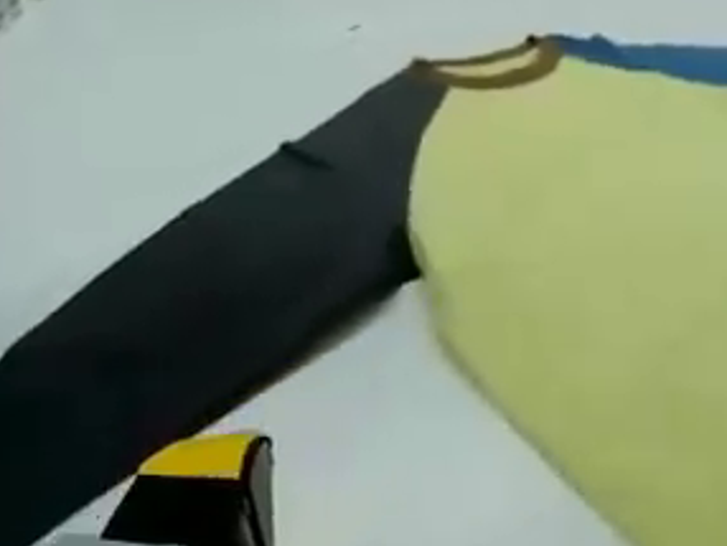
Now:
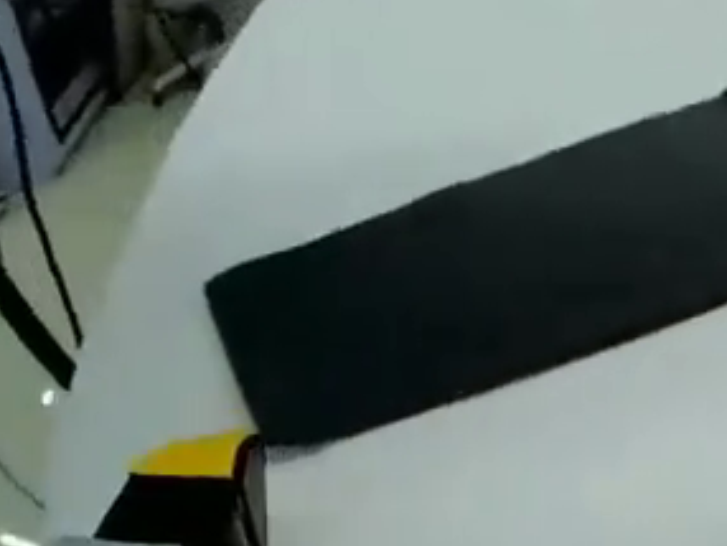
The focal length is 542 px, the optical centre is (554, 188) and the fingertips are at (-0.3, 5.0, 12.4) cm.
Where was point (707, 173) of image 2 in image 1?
[239, 254]
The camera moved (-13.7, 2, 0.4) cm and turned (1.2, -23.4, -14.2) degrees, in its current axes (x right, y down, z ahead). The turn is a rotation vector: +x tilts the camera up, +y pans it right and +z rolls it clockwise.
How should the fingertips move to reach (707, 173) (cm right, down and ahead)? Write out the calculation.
Match in image 1: (239, 254)
Lens distortion: too large to triangulate
Estimated depth ≈ 27.8 cm
Right of the camera ≈ 8.1 cm
Down from the camera ≈ -0.8 cm
Offset = (right, down, depth) - fingertips = (8.1, -0.8, 27.8) - (-0.3, 5.0, 12.4) = (8.4, -5.8, 15.4) cm
Between the fingers? no
